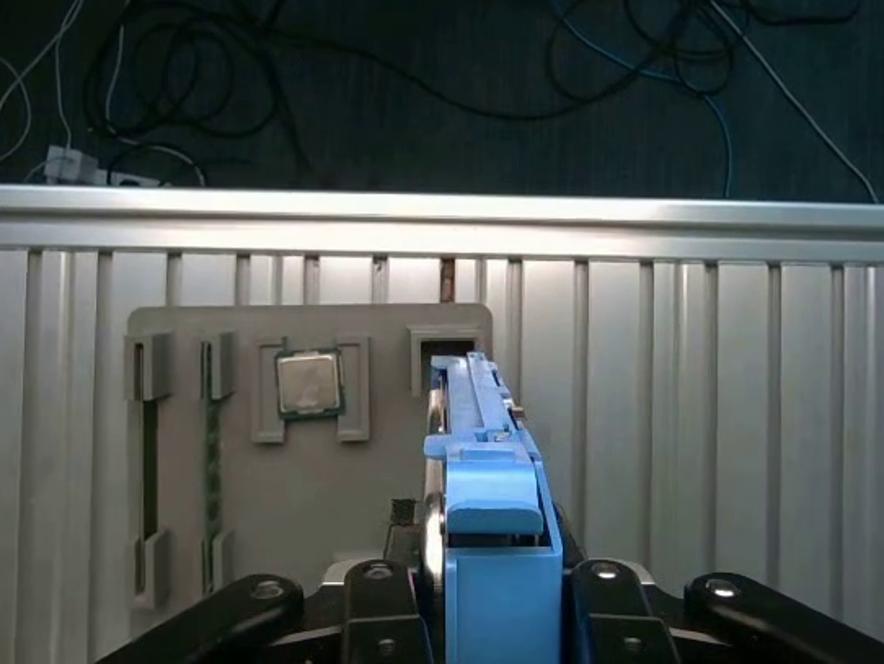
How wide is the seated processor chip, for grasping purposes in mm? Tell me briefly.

Around 34 millimeters across.

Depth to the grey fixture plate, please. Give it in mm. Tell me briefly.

About 365 millimeters.

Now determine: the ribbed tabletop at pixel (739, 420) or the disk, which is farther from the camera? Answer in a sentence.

The ribbed tabletop is deeper.

